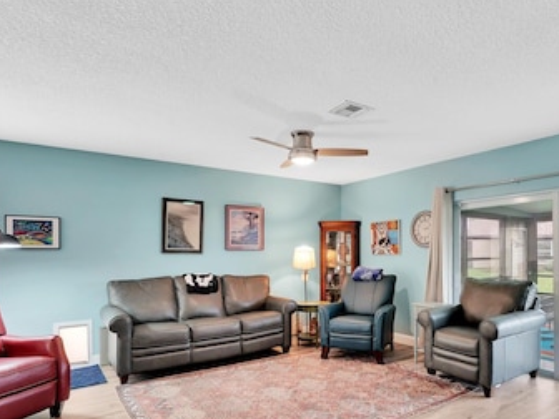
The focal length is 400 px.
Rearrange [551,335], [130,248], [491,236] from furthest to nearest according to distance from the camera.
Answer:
1. [130,248]
2. [491,236]
3. [551,335]

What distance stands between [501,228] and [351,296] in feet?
6.80

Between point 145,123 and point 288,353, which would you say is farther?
point 288,353

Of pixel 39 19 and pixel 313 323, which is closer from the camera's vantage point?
pixel 39 19

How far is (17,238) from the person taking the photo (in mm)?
4776

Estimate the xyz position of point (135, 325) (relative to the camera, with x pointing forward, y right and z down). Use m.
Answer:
(4.57, -1.45, 1.24)

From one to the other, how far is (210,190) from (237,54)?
3492 millimetres

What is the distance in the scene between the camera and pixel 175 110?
11.7ft

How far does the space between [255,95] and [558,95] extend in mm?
2266

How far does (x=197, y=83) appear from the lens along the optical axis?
2.97 meters

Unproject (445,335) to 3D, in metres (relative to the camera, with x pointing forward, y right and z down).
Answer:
(3.64, 1.64, 1.24)

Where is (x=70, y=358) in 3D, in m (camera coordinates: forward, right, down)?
(4.88, -2.21, 1.66)

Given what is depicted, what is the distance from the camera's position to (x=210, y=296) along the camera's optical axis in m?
5.25

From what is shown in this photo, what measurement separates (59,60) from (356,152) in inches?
83.8

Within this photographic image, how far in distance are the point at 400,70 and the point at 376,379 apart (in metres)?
2.89

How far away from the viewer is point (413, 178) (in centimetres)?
533

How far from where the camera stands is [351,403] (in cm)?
324

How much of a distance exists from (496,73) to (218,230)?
4.25 m

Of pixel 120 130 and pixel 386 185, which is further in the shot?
pixel 386 185

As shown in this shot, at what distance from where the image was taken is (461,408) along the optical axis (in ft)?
9.77

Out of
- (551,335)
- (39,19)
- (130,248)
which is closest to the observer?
(39,19)

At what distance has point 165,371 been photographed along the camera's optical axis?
4577 mm

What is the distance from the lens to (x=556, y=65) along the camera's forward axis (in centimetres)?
227
